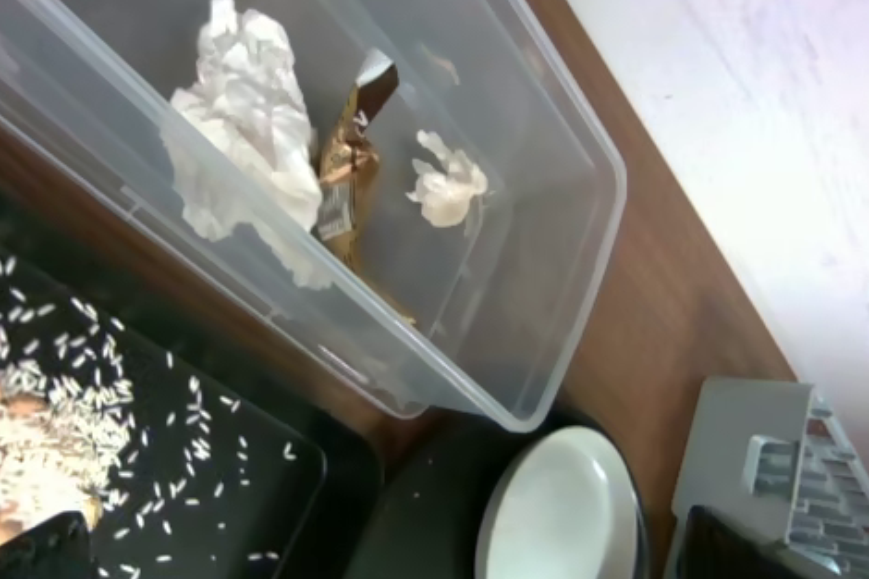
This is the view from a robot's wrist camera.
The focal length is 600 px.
- how far left or right do the fingers have to go to be in line with the grey plate at <557, 550>
- right: 13.1 cm
- What's the remaining forward stroke to the grey plate at <557, 550>?
- 27.6 cm
